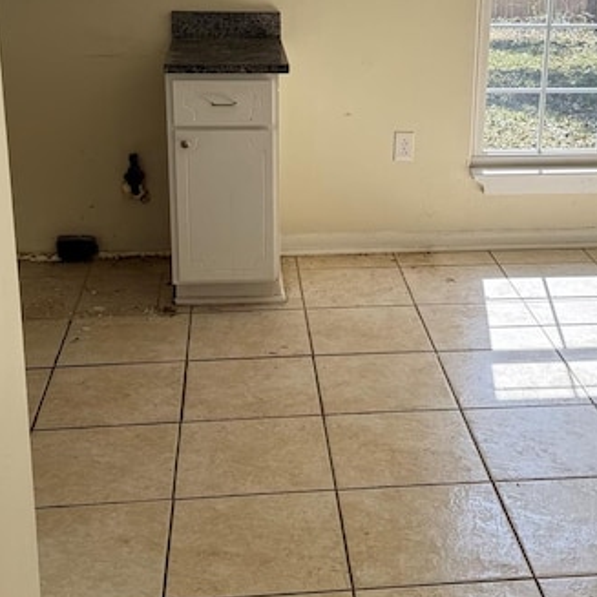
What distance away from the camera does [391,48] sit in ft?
13.4

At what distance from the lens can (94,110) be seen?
13.6ft

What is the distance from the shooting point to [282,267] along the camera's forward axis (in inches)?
168

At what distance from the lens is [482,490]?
2.72 m

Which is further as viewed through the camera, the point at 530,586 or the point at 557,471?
the point at 557,471

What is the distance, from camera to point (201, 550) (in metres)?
2.51

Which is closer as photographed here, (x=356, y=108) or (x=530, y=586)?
(x=530, y=586)

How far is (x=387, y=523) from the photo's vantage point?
260cm

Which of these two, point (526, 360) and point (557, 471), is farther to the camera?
point (526, 360)

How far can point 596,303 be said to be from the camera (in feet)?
12.7

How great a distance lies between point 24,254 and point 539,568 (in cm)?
263

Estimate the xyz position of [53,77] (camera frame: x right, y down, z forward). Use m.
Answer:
(-0.92, -0.83, 4.10)

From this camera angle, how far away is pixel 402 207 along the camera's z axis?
435 centimetres

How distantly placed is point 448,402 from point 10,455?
1.63 meters

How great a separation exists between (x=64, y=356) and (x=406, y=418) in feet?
3.70

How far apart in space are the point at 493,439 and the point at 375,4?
186cm

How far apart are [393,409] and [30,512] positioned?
1.37 meters

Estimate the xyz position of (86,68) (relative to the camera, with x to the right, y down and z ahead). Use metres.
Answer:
(-0.80, -0.87, 4.09)

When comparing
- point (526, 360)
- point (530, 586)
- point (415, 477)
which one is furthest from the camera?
point (526, 360)

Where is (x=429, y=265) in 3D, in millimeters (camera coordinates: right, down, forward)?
(522, -130, 4260)

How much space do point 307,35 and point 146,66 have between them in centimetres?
62

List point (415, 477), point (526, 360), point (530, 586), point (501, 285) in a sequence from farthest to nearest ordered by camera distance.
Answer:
point (501, 285) > point (526, 360) > point (415, 477) > point (530, 586)

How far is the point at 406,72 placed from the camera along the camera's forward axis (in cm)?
414
